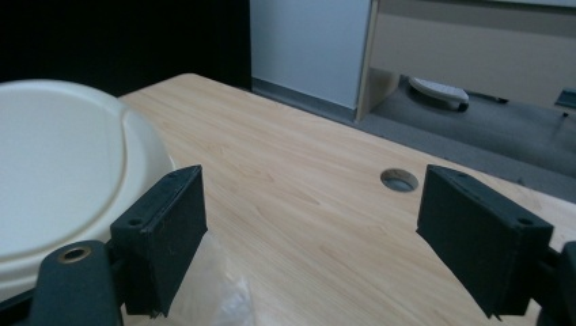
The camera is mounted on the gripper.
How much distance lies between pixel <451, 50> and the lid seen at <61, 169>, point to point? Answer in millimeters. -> 1454 mm
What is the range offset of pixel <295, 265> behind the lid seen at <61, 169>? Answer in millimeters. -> 143 mm
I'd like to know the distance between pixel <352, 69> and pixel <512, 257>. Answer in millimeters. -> 1608 mm
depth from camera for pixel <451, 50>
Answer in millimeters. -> 1253 mm
